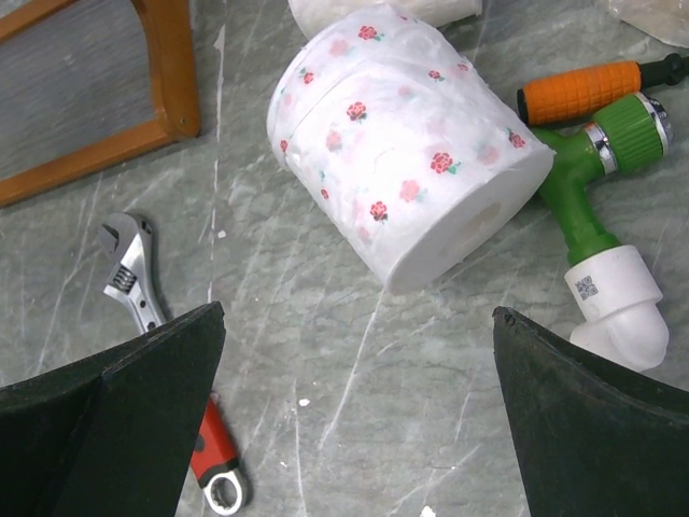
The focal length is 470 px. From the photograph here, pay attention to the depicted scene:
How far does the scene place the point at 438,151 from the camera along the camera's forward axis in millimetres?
201

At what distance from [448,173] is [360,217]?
0.048 metres

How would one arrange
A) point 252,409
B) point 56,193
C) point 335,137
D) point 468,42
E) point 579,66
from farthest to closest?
point 56,193, point 252,409, point 468,42, point 579,66, point 335,137

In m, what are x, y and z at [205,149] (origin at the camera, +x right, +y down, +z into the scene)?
(-0.113, -0.089, 0.387)

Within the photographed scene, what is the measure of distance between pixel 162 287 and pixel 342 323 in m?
0.163

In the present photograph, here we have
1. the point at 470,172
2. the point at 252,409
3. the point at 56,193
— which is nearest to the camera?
the point at 470,172

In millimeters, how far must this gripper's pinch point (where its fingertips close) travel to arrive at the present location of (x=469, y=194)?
81

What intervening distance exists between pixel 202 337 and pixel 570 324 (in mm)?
215

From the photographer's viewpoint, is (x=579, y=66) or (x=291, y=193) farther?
(x=291, y=193)

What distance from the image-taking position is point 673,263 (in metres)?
0.246

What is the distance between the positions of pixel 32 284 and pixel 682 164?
1.734ft

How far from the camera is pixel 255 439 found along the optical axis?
340 mm

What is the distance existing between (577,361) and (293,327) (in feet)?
0.851

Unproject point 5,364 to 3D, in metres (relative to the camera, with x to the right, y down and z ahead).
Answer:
(-0.319, 0.100, 0.457)

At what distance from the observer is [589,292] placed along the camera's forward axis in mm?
224

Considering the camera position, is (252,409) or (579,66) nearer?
(579,66)

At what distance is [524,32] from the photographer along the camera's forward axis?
29.2 cm

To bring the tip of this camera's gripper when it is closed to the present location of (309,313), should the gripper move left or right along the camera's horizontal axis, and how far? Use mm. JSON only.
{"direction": "left", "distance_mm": 28}

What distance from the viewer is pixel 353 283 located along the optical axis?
322mm

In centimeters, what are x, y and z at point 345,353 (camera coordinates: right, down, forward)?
(0.1, 6.5, 31.9)

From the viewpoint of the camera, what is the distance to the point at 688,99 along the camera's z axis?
0.251 meters

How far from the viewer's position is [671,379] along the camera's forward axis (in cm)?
24.1

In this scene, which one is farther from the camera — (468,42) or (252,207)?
(252,207)

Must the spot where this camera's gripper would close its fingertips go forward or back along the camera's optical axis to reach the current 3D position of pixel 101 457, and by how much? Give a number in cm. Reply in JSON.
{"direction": "back", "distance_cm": 6.2}

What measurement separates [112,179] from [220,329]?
33.0 cm

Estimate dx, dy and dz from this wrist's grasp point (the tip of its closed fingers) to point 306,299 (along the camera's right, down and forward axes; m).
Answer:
(-0.030, 0.011, 0.186)

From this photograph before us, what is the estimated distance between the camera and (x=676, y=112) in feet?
0.829
